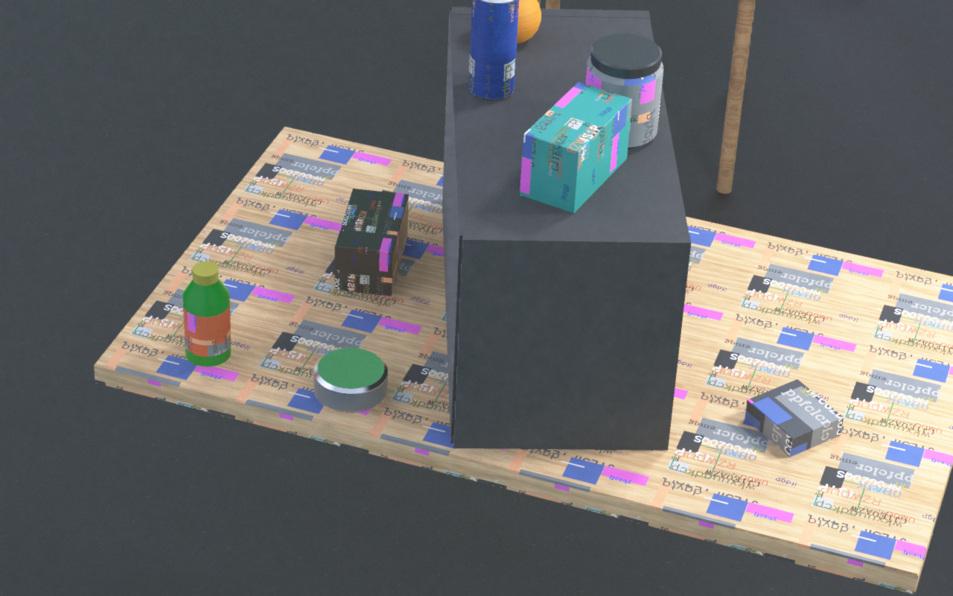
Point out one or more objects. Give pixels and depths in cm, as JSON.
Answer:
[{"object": "bottle", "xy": [207, 317], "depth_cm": 273.8}]

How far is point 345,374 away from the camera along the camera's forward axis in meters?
2.72

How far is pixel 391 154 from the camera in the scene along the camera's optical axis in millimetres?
3164

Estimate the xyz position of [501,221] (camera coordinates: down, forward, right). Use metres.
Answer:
(-0.081, 2.540, 0.027)

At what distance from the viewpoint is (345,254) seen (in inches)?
113.30

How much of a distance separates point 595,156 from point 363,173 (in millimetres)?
628

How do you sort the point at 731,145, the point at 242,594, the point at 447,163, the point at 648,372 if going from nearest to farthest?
the point at 648,372 → the point at 447,163 → the point at 242,594 → the point at 731,145

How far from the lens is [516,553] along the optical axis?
141.83 inches

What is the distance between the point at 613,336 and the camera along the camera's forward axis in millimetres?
2591

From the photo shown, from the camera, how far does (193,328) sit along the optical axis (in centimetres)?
275.2

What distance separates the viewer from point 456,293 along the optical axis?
2565mm

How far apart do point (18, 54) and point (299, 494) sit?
1.45 meters

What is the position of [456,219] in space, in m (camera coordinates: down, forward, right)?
(-0.086, 2.612, -0.022)

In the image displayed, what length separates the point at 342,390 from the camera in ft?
8.86

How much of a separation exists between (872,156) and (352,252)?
1.92m

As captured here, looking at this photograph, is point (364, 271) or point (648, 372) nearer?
point (648, 372)

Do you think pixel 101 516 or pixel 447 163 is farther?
pixel 101 516

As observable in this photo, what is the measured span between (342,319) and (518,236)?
1.357 feet
